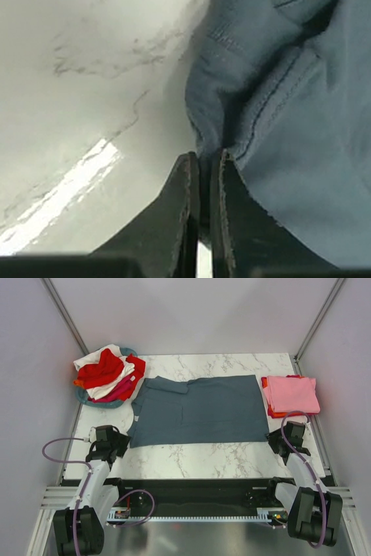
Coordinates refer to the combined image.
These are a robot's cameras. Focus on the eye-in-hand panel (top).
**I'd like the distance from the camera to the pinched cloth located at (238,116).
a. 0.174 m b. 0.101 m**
a. 0.174 m

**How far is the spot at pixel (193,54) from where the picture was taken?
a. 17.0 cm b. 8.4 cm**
a. 17.0 cm

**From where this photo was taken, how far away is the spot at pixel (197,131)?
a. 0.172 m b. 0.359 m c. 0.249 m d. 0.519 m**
a. 0.172 m

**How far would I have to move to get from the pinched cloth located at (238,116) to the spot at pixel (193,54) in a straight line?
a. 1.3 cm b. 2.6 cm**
b. 2.6 cm

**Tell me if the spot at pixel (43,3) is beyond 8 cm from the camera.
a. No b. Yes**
b. Yes

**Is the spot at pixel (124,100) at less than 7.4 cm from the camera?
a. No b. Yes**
a. No

